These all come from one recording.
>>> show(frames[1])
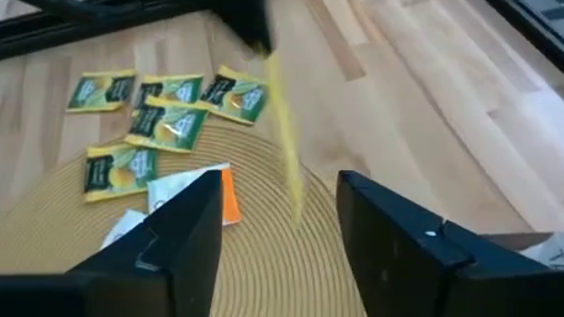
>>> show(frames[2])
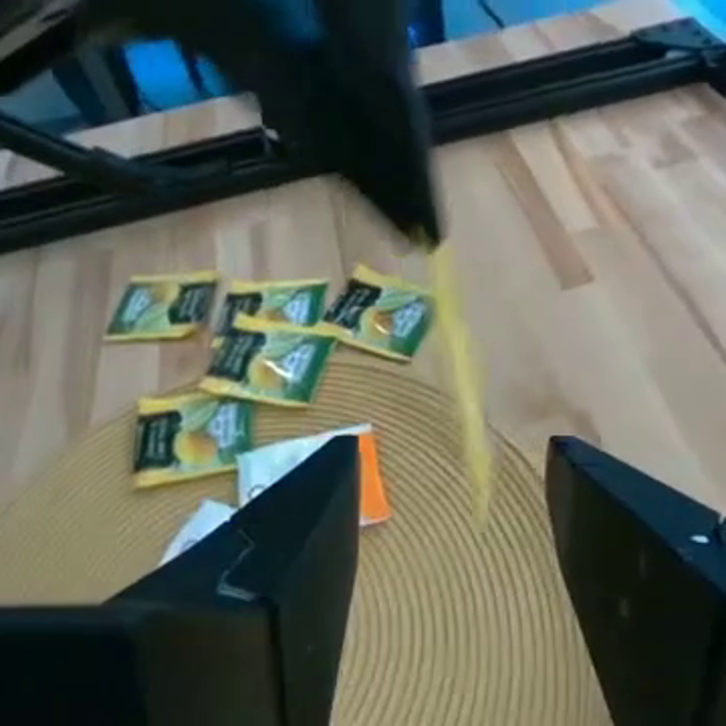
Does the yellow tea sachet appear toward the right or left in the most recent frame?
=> Left.
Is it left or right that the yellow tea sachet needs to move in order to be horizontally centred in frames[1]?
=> Right.
